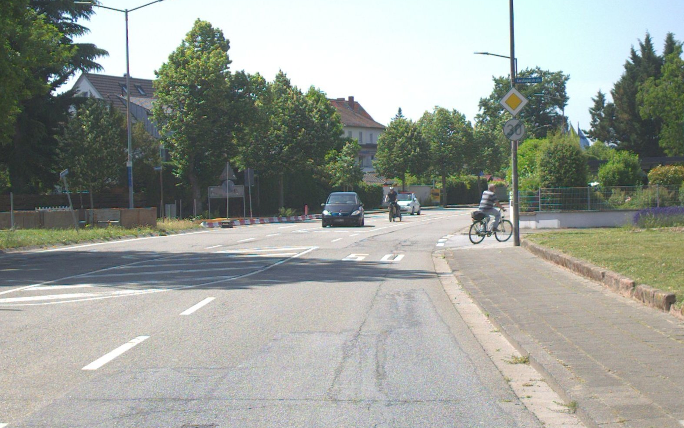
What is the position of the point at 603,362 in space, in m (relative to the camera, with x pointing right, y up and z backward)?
(2.19, -1.23, -12.45)

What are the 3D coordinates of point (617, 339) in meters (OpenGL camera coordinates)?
(2.65, -1.19, -14.32)

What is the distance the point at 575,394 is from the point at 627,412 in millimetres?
960

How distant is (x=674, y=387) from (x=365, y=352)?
13.6 feet

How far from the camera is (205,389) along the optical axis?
11524mm

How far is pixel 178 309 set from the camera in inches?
769

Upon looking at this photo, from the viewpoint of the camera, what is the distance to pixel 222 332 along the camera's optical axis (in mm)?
16197

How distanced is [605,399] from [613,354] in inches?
107

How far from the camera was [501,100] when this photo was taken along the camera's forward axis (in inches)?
1565

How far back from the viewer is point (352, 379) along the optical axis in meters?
11.8

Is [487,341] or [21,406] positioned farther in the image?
[487,341]

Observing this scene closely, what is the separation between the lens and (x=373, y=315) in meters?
18.7

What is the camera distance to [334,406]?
10.6m

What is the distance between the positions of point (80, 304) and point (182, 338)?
15.3 feet

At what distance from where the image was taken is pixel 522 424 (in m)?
9.78

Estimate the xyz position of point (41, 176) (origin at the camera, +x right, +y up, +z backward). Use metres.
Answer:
(-15.64, 1.95, -77.51)

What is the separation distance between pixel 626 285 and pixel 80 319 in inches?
289

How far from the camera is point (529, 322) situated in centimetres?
1655

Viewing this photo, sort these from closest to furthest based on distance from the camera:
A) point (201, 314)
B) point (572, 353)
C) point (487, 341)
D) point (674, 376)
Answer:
1. point (674, 376)
2. point (572, 353)
3. point (487, 341)
4. point (201, 314)

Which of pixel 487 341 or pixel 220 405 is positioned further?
pixel 487 341

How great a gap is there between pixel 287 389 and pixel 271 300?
384 inches

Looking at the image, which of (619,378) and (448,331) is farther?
(448,331)

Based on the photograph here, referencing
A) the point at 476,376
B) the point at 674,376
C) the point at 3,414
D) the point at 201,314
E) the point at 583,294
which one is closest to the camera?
the point at 3,414
